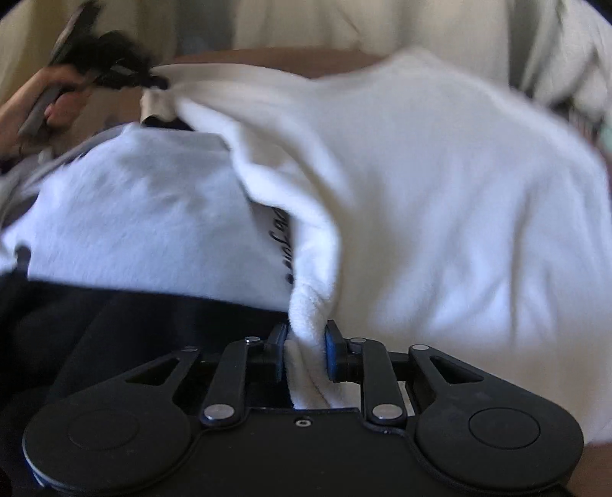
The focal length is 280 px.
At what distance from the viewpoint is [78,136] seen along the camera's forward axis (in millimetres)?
379

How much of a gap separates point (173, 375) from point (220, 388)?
1.6 cm

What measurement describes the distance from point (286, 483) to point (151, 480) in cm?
2.4

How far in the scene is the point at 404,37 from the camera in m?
0.498

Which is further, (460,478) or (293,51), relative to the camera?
(293,51)

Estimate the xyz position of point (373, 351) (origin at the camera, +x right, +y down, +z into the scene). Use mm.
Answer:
(25, 29, 92)

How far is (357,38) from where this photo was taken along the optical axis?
0.539 m

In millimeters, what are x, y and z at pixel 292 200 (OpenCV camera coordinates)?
(-4, -38, 165)

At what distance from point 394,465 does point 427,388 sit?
0.033 meters

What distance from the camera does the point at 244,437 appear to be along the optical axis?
50 mm

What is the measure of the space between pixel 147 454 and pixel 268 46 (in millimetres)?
853

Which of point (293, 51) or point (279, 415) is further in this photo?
point (293, 51)

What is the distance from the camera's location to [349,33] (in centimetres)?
53.3

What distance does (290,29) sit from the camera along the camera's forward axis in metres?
0.554

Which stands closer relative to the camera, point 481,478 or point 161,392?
point 481,478

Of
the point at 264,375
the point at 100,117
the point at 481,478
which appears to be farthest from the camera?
the point at 100,117

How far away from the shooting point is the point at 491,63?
1.555 feet

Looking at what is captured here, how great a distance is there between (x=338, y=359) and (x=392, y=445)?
5.2 cm

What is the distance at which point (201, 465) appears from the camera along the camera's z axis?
1.61 inches

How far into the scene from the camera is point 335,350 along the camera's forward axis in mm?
101

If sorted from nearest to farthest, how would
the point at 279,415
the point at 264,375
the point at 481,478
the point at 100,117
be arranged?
the point at 481,478
the point at 279,415
the point at 264,375
the point at 100,117

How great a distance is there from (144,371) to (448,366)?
0.095 meters

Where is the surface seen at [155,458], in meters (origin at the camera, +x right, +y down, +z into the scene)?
(-0.027, 0.036, 0.039)
